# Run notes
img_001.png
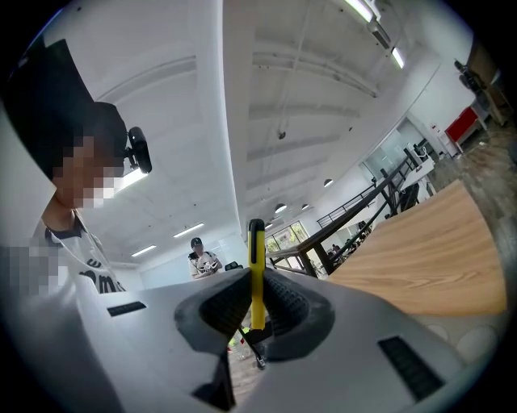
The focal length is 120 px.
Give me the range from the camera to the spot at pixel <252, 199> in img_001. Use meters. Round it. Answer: Approx. 5.9 meters.
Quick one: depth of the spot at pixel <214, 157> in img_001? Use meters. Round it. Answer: Approx. 3.0 meters.
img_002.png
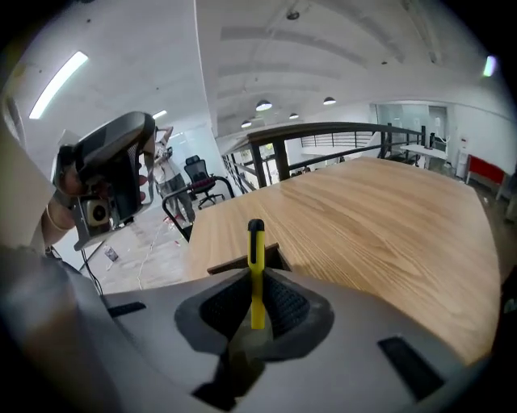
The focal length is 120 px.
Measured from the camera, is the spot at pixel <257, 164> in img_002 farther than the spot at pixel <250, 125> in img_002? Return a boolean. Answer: False
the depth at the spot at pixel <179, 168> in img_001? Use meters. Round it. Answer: Approx. 2.7 meters.
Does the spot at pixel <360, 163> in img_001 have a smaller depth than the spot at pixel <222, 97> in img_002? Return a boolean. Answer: False
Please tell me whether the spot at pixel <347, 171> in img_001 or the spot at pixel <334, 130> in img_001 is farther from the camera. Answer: The spot at pixel <347, 171> in img_001.
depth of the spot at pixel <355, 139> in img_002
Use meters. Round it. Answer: Approx. 4.3 meters.
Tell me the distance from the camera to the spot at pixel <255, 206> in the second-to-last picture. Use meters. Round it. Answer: Approx. 6.3 meters.
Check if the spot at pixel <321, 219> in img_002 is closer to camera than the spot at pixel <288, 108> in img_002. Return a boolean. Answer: True
